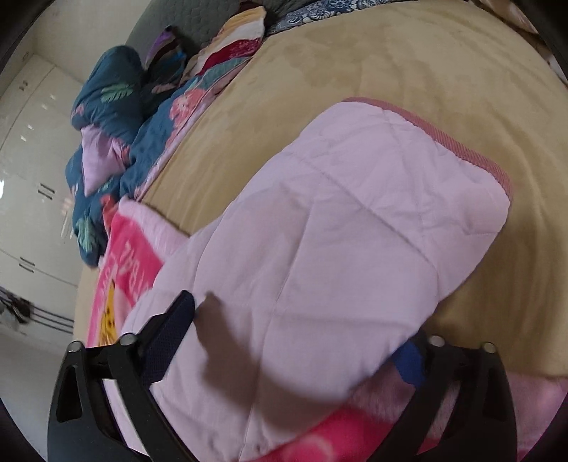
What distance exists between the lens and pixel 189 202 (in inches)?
9.89

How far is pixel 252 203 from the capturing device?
138 millimetres

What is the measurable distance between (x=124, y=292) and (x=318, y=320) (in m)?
0.305

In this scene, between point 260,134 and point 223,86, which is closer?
point 260,134

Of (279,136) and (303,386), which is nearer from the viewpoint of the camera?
(303,386)

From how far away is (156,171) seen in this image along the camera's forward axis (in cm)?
40.0

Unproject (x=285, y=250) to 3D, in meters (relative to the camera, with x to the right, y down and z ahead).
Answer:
(0.002, 0.009, 0.114)

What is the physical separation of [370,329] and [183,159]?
37.3 cm

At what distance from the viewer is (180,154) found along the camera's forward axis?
363 millimetres

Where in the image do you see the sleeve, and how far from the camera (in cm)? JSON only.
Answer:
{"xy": [337, 227], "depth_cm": 10.8}

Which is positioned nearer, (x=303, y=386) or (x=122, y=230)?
(x=303, y=386)

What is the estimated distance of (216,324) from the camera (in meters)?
0.113

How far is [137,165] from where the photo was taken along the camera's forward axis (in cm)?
43.1

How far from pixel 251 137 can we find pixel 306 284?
0.192 metres

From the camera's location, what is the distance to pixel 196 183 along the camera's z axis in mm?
261

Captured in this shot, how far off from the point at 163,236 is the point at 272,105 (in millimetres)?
211

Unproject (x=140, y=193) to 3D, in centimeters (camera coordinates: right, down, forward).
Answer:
(-31.4, -8.9, 40.3)

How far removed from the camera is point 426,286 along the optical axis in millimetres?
75
